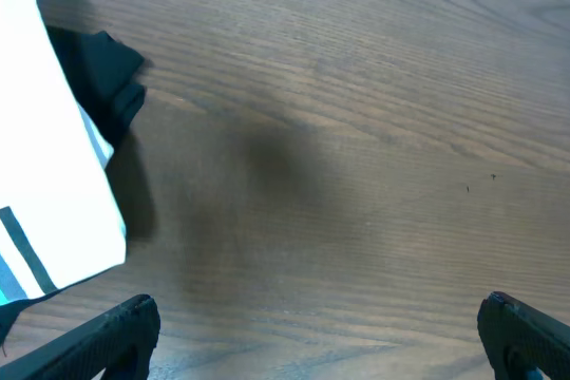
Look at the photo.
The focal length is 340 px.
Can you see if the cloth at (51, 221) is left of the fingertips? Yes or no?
yes

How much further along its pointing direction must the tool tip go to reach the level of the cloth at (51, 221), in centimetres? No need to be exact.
Approximately 8 centimetres.

